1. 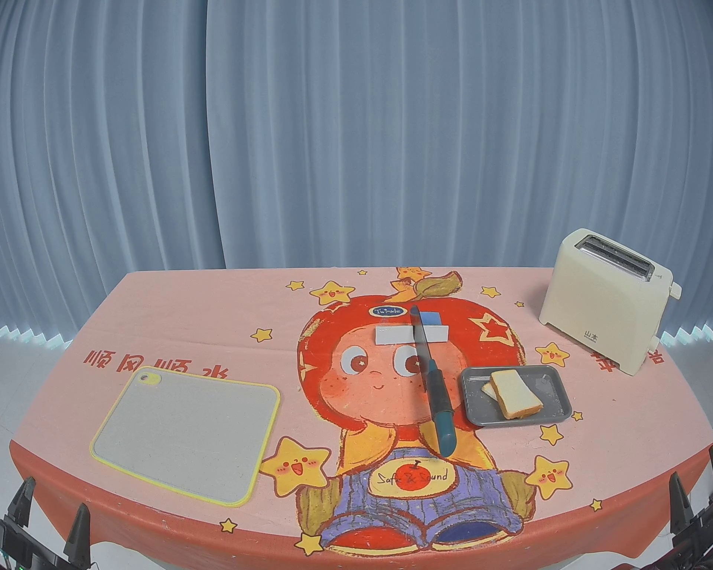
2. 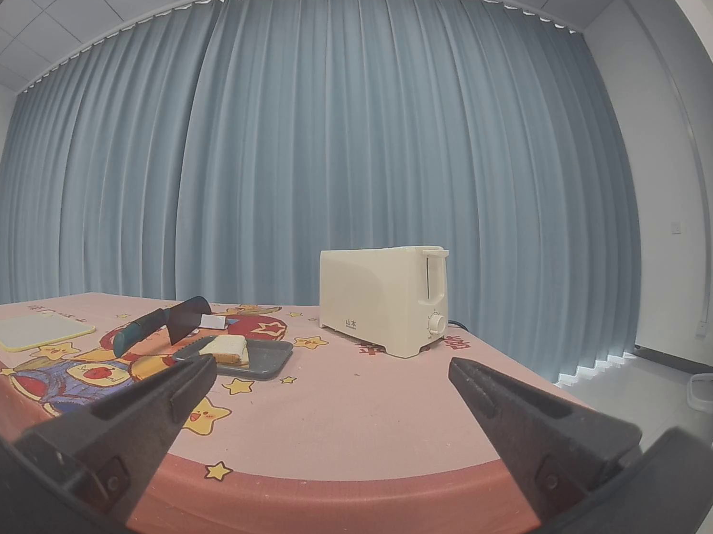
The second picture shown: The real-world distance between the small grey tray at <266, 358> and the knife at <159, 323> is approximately 172 mm.
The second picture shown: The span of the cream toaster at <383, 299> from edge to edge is 149 mm.
